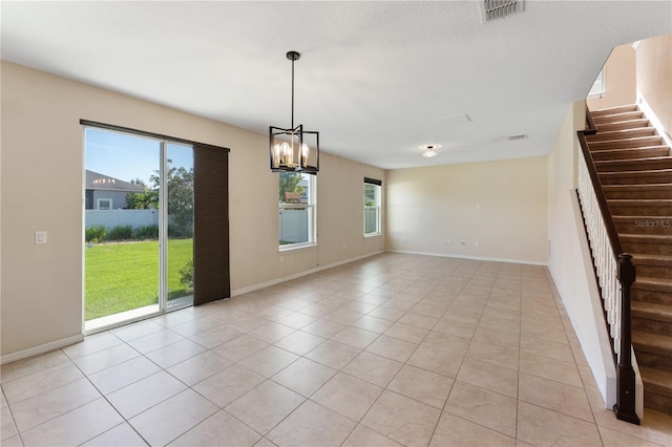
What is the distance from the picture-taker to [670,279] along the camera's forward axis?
101 inches

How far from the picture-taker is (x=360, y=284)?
5156 millimetres

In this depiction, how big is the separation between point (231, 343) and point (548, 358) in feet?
9.98

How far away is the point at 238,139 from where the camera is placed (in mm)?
4551

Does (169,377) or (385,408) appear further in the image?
(169,377)

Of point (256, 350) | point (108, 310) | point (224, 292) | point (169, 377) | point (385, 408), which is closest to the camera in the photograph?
point (385, 408)

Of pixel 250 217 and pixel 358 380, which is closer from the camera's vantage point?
pixel 358 380

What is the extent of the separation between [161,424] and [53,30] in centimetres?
293

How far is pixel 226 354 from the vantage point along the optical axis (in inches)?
106

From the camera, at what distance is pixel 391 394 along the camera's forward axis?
2.11 metres

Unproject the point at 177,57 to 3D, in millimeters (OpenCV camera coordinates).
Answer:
(-1378, -1451, 2463)

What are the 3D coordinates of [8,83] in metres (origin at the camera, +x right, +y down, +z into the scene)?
(-2.94, -1.26, 2.54)

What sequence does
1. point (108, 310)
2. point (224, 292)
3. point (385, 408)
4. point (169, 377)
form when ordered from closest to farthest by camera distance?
point (385, 408) → point (169, 377) → point (108, 310) → point (224, 292)

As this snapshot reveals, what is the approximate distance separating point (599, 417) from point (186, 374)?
3036 mm

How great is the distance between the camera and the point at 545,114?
12.8ft

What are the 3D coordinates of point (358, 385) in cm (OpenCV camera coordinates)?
(18, 127, 221)

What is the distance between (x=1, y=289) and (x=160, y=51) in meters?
2.52

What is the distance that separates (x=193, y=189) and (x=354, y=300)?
9.27 feet

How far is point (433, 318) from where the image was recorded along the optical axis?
3.53 m

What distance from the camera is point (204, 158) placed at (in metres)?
4.07

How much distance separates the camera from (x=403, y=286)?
16.3 feet

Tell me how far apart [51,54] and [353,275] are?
5.14 metres

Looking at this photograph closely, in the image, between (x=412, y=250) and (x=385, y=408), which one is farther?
(x=412, y=250)
